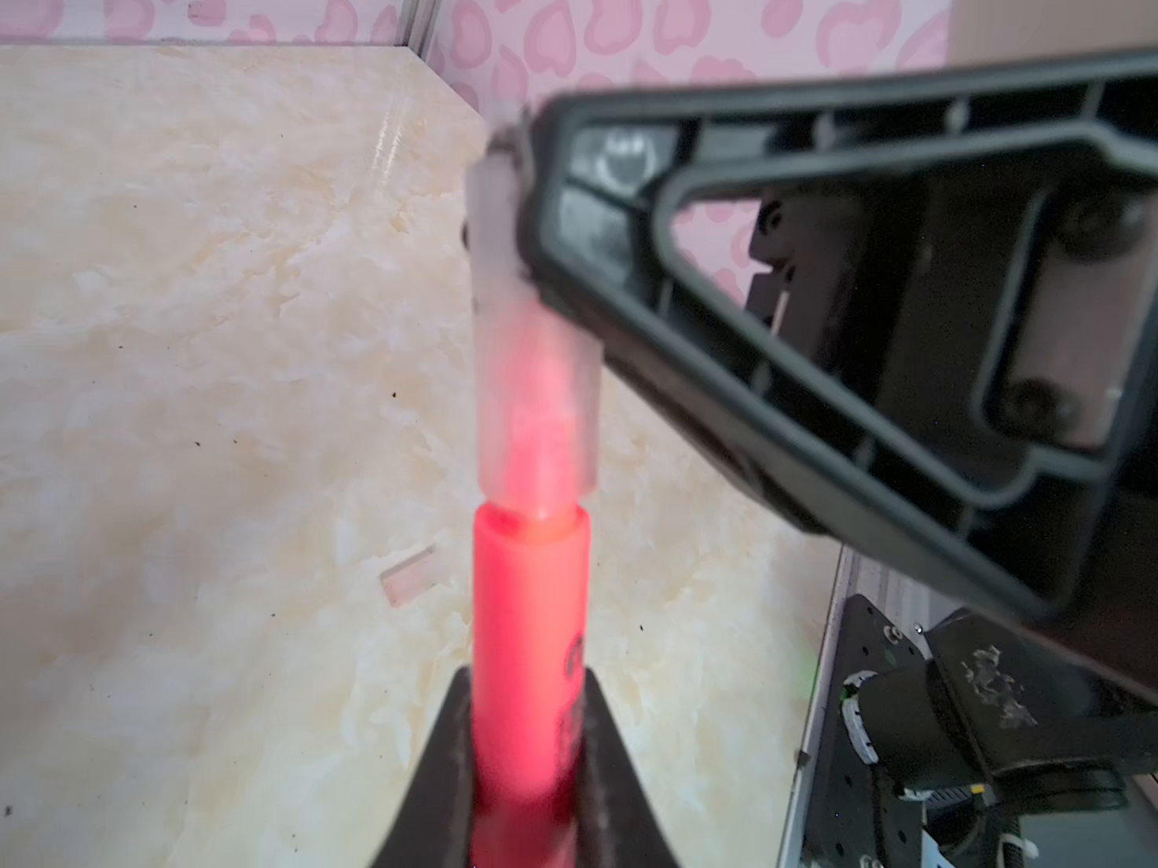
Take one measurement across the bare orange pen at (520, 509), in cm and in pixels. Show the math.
Physical size ≈ 1.3 cm
Edges: (477, 510), (583, 509)
Size in the image = √((583 - 477)² + (510 - 509)²) = 106 px
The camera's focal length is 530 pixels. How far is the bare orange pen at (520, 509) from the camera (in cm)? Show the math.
Distance = focal length · physical size / size in the image = 530 · 1.3 / 106 = 6.5 cm
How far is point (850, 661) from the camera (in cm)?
38.5
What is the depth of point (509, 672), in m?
0.064
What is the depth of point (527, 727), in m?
0.064
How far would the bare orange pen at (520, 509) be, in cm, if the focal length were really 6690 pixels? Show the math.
Distance = focal length · physical size / size in the image = 6690 · 1.3 / 106 = 82.0 cm
